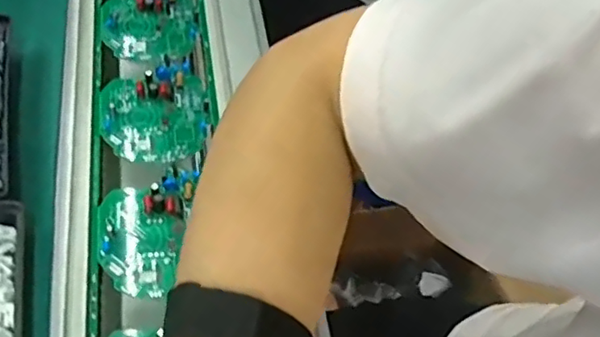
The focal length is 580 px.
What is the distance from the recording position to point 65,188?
0.381m

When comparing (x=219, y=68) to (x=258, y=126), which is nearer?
(x=258, y=126)

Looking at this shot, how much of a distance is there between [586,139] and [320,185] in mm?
103

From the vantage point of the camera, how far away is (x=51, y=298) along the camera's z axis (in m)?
0.333

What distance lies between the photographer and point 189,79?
0.461 meters

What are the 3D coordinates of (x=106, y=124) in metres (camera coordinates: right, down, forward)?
(-0.145, -0.033, 0.420)

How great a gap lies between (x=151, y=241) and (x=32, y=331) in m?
0.093

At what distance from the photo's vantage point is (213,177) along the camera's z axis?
256 mm

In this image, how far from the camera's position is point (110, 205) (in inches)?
15.15

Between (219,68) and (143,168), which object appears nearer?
(143,168)

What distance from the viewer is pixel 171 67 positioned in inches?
18.16

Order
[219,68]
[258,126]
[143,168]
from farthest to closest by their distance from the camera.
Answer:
1. [219,68]
2. [143,168]
3. [258,126]

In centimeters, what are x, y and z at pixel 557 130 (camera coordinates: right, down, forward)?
(8.7, -1.3, 21.5)

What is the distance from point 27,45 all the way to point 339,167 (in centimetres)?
30.5

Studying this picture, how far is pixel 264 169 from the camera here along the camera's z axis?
0.844ft

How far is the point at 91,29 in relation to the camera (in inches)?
18.61

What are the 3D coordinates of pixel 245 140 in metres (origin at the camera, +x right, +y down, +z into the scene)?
(-0.025, -0.012, 0.259)

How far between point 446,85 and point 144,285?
8.80 inches

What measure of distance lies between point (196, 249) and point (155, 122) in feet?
0.674

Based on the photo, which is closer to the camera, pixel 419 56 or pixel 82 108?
pixel 419 56

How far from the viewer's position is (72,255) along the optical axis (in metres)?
0.356

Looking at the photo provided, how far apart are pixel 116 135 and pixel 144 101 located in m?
0.037

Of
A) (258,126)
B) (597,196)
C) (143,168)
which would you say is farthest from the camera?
(143,168)
